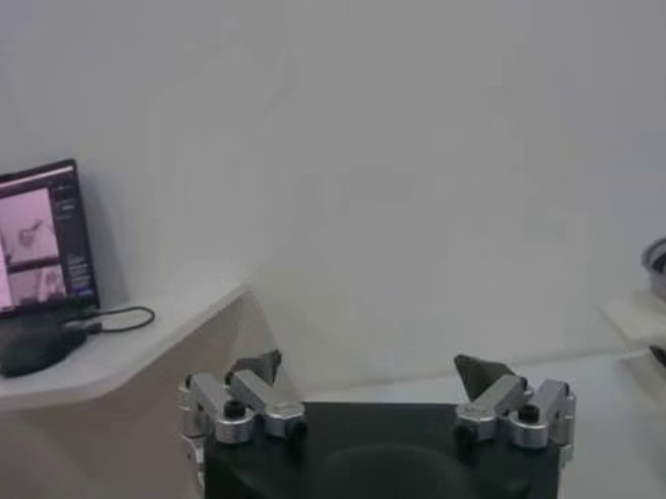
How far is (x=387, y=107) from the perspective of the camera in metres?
0.653

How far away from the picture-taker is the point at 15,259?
0.782 m

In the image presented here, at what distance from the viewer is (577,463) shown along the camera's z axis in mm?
450

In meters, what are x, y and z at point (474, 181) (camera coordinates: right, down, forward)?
(0.206, -0.099, 0.641)

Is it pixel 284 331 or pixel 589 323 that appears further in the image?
pixel 284 331

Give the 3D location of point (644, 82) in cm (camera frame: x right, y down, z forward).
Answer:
(41.5, -22.3, 57.1)

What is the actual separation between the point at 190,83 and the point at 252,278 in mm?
326

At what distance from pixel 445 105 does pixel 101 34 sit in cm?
56.7

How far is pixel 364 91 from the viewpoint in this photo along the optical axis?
2.156 ft

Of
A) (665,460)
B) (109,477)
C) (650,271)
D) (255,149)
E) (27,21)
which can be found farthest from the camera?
(109,477)

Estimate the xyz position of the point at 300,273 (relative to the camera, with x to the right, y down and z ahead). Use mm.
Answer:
(-51, 38, 722)

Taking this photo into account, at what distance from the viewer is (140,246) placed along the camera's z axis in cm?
78.1

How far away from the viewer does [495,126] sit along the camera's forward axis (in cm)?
62.3

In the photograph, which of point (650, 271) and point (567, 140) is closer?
point (650, 271)

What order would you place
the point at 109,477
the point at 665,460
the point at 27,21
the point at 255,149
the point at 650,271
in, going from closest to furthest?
the point at 650,271 → the point at 665,460 → the point at 255,149 → the point at 27,21 → the point at 109,477

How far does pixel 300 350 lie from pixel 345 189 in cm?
27.6

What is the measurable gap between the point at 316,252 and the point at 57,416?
2.040ft

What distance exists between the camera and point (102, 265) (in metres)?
0.802

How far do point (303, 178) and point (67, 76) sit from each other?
443 mm

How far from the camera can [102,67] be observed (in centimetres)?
74.6

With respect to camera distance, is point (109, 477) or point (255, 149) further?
point (109, 477)

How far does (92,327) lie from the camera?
1.957 ft

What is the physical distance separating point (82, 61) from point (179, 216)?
302 mm
